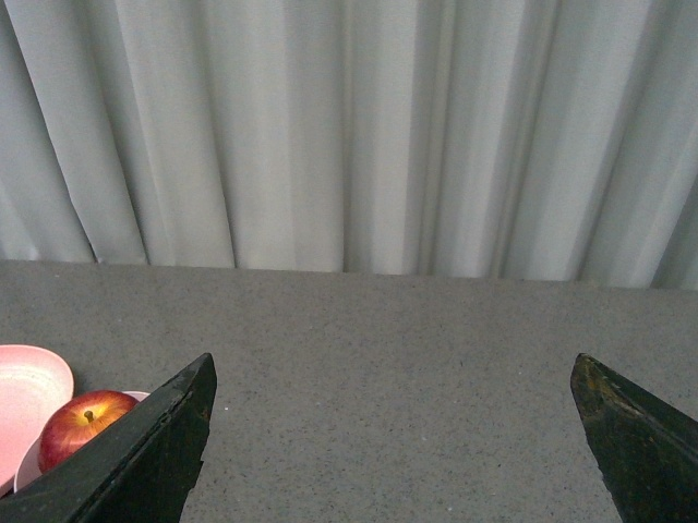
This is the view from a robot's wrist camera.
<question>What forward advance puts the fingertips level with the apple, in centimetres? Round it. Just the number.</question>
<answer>15</answer>
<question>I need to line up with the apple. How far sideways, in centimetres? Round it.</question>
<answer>20 left</answer>
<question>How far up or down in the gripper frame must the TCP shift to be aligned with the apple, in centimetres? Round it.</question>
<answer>19 down</answer>
